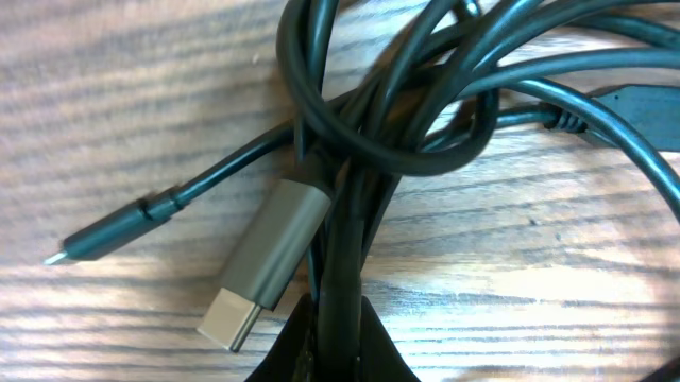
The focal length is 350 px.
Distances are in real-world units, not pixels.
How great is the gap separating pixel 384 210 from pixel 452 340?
1.81 inches

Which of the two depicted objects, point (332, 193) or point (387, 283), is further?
point (387, 283)

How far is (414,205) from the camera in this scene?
96mm

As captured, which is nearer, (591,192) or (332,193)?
(332,193)

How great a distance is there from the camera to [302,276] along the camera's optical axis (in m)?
0.099

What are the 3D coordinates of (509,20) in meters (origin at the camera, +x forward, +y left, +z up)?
(0.078, -0.038, 0.039)

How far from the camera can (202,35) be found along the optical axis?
3.51 inches

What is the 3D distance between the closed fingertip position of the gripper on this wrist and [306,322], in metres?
0.022

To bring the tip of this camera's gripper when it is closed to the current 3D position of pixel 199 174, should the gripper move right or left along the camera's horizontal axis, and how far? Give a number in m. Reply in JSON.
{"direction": "left", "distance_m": 0.038}

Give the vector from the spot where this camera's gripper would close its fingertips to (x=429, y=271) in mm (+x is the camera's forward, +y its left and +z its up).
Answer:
(4, -27, 11)

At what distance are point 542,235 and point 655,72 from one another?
0.164ft

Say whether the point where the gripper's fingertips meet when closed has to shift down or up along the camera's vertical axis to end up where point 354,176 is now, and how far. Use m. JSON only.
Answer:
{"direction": "up", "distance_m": 0.037}

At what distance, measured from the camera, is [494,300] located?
101mm

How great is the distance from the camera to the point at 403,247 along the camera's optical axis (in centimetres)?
9.8

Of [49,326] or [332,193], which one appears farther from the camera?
[49,326]

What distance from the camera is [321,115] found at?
7.7 centimetres

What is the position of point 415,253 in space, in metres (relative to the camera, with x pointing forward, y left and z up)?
(0.099, -0.021, -0.018)

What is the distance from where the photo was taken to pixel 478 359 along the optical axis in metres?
0.104

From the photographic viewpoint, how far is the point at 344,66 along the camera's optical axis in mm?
90

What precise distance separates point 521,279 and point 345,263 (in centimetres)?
5.7

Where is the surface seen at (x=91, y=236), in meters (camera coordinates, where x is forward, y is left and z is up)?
(0.094, 0.068, -0.012)

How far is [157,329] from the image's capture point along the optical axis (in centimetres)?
10.4

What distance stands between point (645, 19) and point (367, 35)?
6.9 centimetres

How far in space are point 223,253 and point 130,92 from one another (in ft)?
0.165
